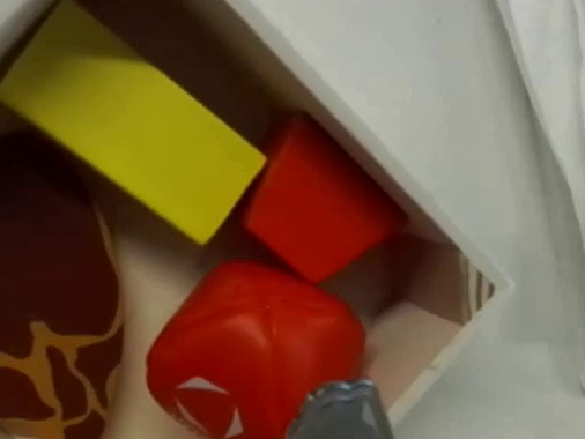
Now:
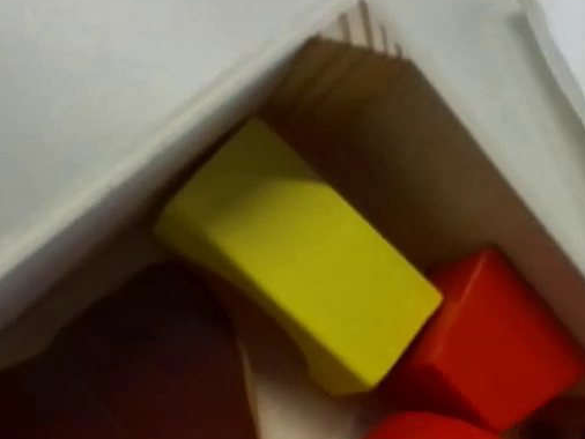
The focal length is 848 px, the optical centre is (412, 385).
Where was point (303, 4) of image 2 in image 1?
out of view
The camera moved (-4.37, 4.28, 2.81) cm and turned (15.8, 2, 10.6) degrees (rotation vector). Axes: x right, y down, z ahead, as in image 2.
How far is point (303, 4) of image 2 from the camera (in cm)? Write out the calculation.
Same point in image 1: out of view, so can't triangulate
Depth ≈ 22.6 cm
